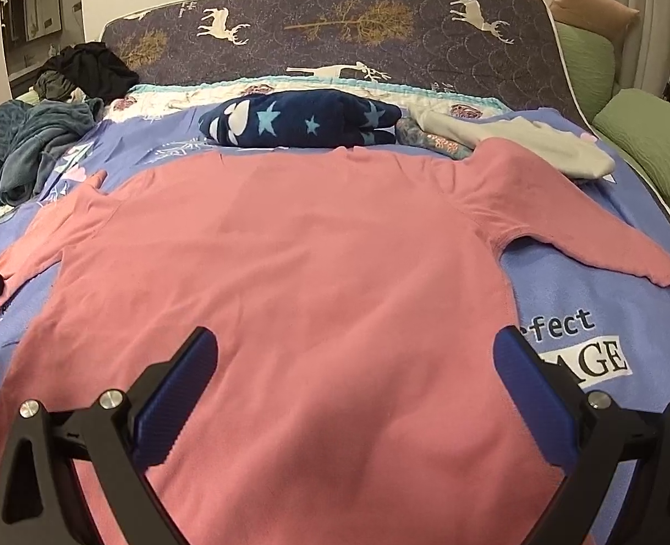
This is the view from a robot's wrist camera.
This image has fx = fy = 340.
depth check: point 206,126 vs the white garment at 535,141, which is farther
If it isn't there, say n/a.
point 206,126

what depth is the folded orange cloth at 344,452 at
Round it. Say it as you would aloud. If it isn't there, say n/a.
n/a

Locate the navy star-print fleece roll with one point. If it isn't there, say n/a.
298,119

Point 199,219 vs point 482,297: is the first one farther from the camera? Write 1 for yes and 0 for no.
1

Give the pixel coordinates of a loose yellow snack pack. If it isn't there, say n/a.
n/a

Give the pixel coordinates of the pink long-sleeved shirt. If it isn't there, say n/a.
287,268

